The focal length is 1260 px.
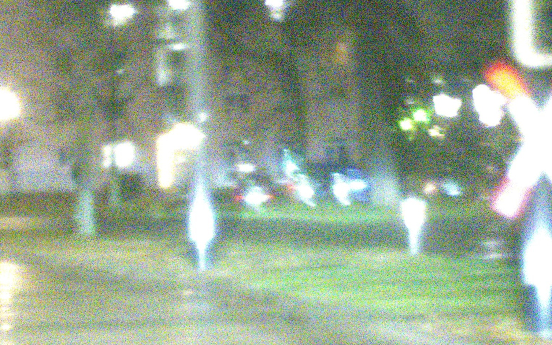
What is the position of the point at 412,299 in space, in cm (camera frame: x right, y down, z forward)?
(151, 139, 1390)

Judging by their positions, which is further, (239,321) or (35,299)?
(35,299)

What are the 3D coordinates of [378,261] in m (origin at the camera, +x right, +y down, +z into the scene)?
(1.54, 1.33, 18.81)

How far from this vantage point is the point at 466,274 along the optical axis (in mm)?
17168

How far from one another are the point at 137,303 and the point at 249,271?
4312 mm

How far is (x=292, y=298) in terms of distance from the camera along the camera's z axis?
14070 mm

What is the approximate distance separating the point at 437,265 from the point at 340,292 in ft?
13.1

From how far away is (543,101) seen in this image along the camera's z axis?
1024cm

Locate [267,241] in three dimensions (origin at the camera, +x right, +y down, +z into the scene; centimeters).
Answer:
(-16, 129, 2353)

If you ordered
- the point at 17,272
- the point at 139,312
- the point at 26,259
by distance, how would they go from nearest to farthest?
the point at 139,312 < the point at 17,272 < the point at 26,259

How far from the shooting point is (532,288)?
14954 millimetres

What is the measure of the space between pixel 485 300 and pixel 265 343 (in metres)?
3.87

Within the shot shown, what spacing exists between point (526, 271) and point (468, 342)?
7.23m

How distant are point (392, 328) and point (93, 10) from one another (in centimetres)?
1536

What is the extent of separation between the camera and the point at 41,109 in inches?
2919

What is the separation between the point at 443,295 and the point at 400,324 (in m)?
2.89

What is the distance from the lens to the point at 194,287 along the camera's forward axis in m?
16.0

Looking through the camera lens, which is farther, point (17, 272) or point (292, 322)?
point (17, 272)

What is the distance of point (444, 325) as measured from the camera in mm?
10595

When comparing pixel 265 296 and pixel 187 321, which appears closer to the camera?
pixel 187 321

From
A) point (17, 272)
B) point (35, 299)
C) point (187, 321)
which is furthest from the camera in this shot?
point (17, 272)

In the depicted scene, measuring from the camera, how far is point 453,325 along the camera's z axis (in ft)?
35.2

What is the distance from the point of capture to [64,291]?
52.0 ft
